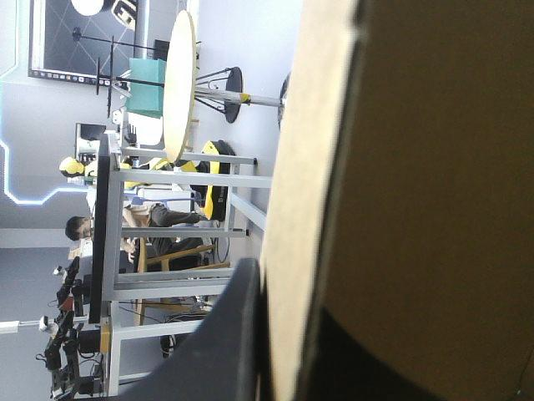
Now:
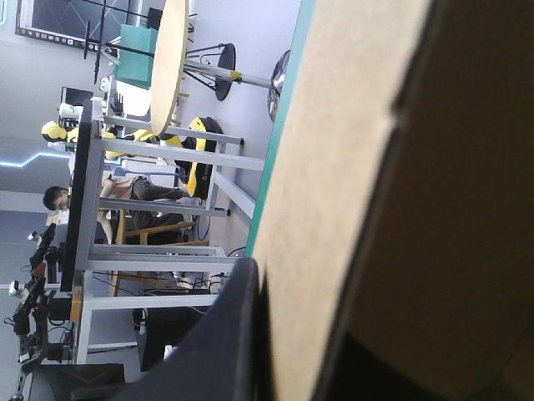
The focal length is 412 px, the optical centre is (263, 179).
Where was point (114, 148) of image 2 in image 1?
[131, 178]
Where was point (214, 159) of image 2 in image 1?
[229, 181]
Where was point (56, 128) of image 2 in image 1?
[73, 163]
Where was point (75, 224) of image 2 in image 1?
[99, 256]
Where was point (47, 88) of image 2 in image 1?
[62, 126]
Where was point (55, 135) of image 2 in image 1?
[73, 171]
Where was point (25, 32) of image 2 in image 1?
[37, 74]
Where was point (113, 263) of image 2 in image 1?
[138, 292]
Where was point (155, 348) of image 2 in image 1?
hidden
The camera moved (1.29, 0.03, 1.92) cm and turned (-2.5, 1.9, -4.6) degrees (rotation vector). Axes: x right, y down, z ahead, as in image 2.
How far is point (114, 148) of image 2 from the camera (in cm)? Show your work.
In image 1: (131, 178)
Lens distortion: small
Corrected for the turn = (131, 178) rotated by (2.5, -1.9, 4.6) degrees = (117, 149)
Disparity in x = 117 - 114 = 3 px, too small to triangulate
Depth ≈ 200.5 cm
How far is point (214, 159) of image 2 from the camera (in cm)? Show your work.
In image 1: (229, 181)
Lens distortion: small
Corrected for the turn = (229, 181) rotated by (2.5, -1.9, 4.6) degrees = (216, 160)
Disparity in x = 216 - 214 = 2 px, too small to triangulate
Depth ≈ 211.5 cm
